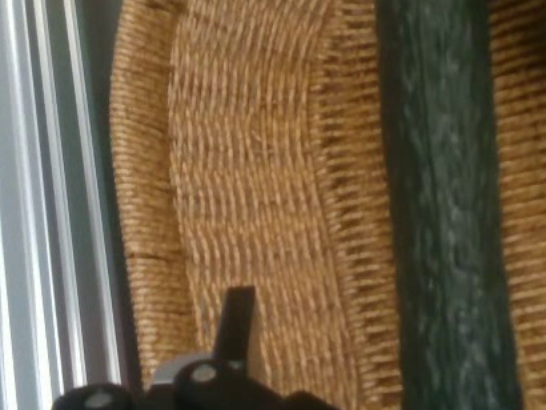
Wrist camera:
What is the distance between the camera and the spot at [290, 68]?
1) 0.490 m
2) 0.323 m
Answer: 2) 0.323 m
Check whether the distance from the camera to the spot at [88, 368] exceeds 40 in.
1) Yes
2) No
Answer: 2) No
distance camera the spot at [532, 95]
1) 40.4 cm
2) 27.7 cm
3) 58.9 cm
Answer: 2) 27.7 cm
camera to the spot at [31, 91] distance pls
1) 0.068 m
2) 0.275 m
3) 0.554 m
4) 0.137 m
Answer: 3) 0.554 m
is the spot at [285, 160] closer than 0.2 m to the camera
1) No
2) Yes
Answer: 1) No
